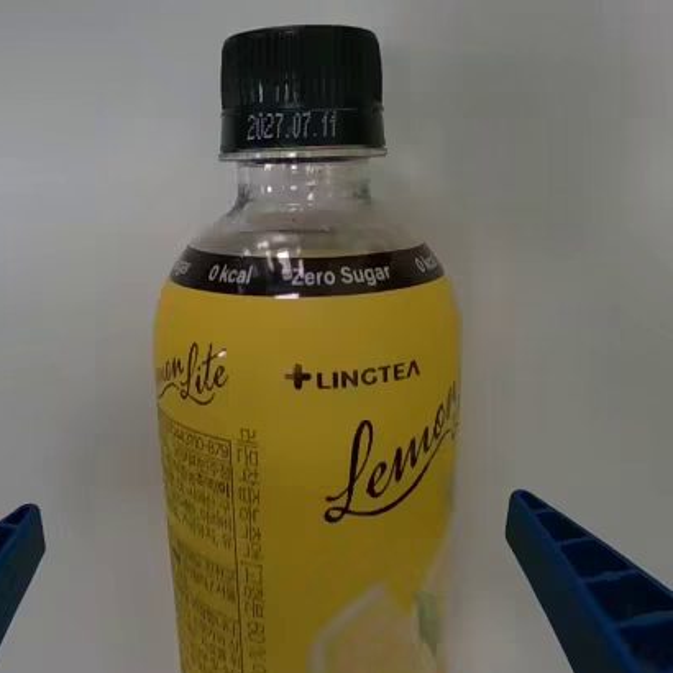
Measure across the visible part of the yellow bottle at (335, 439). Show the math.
Real size ≈ 5.8 cm
Opposite edges: (160, 439), (455, 439)
Apparent size = 455 − 160 = 295 px
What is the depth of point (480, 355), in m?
0.172
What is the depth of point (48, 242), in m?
0.165
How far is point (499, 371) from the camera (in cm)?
17.3
